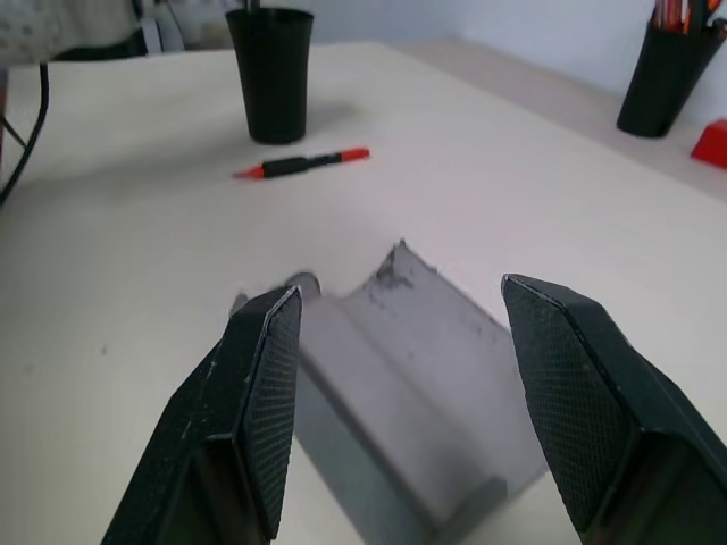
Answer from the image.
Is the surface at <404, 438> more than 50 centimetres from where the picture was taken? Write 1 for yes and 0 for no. 0
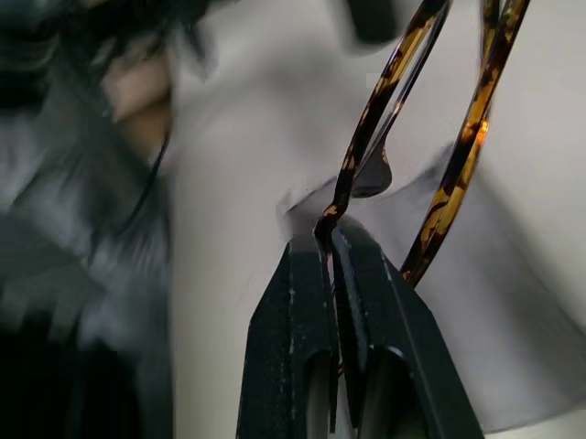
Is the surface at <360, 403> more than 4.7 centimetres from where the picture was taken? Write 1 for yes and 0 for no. 1
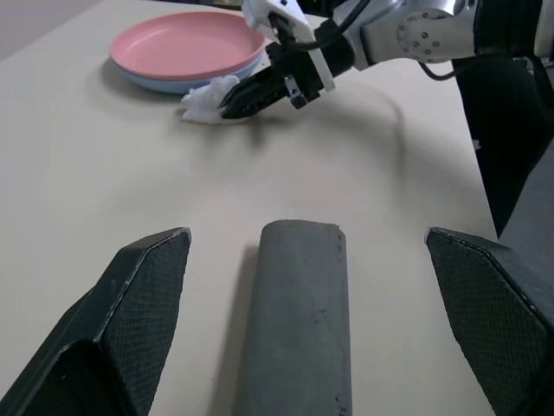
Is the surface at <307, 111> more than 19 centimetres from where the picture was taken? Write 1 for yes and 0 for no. 1
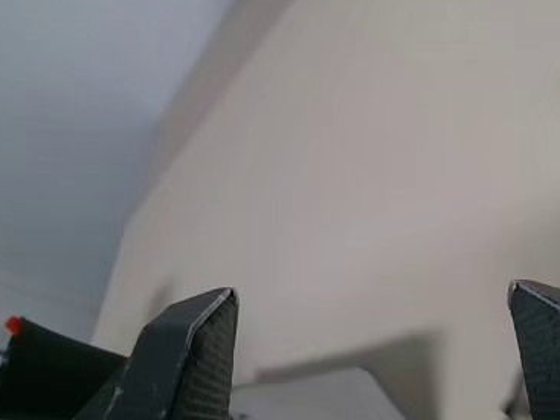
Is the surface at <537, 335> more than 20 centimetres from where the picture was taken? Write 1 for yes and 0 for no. 0
